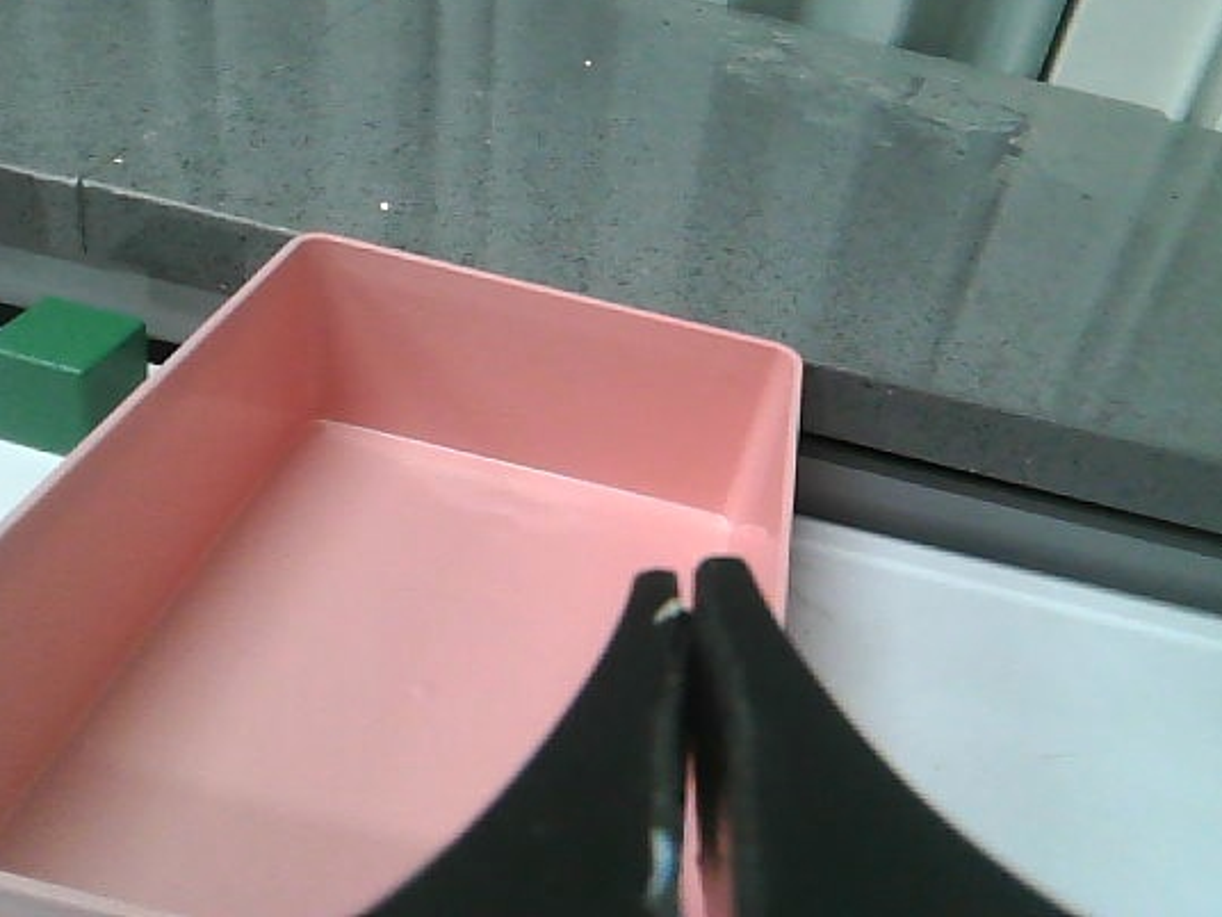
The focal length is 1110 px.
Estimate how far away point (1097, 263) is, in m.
0.722
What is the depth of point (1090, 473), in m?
0.545
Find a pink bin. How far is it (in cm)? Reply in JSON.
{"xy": [313, 591], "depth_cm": 46.5}
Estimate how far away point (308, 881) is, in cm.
36.1
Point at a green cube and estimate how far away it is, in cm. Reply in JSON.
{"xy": [60, 368], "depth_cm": 48.9}
